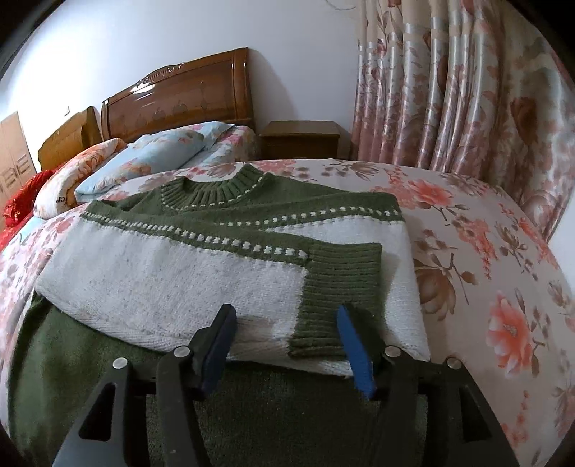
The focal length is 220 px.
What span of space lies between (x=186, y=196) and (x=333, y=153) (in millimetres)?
1174

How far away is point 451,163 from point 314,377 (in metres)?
0.45

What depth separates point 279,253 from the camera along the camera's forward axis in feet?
0.51

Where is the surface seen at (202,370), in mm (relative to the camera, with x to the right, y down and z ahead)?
(-29, 42, 66)

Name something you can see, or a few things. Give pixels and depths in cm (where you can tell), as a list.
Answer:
- pillows (158, 153): 75.1 cm
- headboard (187, 93): 119.3 cm
- sweater (201, 265): 15.3 cm
- bed (484, 252)
- collar (216, 190): 24.2 cm

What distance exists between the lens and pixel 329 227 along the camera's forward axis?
17.2 centimetres

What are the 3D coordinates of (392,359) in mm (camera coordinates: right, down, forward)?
(39, 40, 67)

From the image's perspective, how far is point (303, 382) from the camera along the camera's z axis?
0.11 meters

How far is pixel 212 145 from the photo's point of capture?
105.4 centimetres

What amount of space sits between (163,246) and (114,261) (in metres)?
0.06

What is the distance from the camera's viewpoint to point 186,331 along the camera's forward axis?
118 mm

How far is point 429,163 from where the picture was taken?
1.417 feet

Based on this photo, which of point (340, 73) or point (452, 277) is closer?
point (452, 277)

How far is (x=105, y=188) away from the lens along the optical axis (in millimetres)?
619

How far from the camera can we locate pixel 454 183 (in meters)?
0.28

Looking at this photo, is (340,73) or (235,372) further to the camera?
(340,73)

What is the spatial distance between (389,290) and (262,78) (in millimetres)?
1625

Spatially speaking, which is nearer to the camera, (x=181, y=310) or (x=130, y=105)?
(x=181, y=310)
